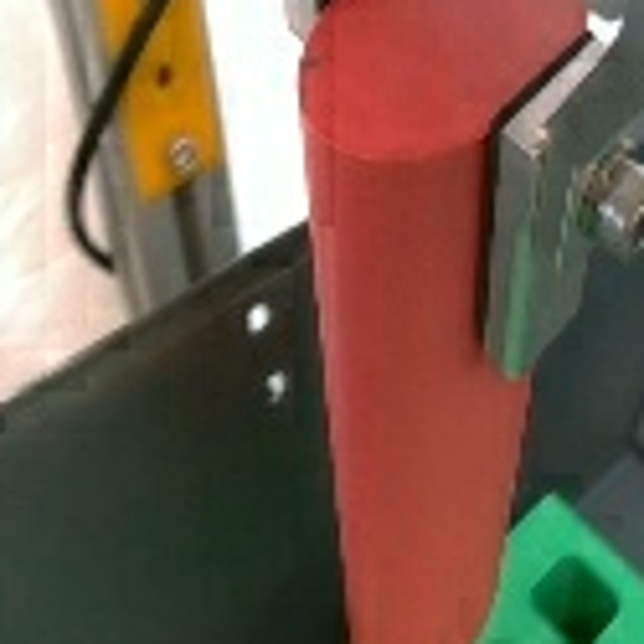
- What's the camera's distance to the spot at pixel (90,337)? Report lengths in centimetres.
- Roughly 34.0 centimetres
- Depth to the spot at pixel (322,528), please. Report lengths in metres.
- Roughly 0.290 metres
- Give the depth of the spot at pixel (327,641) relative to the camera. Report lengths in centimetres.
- Roughly 30.0 centimetres
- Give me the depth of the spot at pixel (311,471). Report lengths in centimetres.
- Roughly 28.3 centimetres
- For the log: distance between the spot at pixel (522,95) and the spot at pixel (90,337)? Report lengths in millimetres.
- Roughly 258 millimetres
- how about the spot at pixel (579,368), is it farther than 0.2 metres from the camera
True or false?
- True
